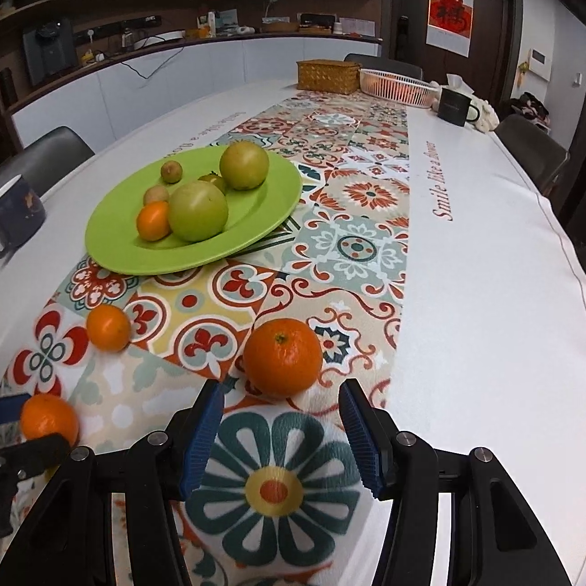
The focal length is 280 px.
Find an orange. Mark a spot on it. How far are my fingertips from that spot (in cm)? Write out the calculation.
Where the fingertips would meet: pixel (283, 387), depth ~ 12.9 cm
Orange: pixel (283, 353), depth ~ 12.8 cm
Ahead = object depth - fingertip depth = 12.8 - 12.9 = -0.1 cm
Right of the fingertips ~ 0.0 cm
Down from the fingertips ~ -1.7 cm
Total distance = sqrt(ahead**2 + right**2 + down**2) = sqrt((-0.1)**2 + 0.0**2 + (-1.7)**2) = 1.7 cm
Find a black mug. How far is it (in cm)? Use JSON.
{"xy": [453, 108], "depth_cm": 46.9}
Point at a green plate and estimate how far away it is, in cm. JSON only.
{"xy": [115, 247], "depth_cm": 20.5}
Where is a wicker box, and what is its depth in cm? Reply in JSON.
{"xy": [316, 74], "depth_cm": 56.0}
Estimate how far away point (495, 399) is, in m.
0.136
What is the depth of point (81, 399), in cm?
14.4
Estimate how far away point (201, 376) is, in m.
0.155
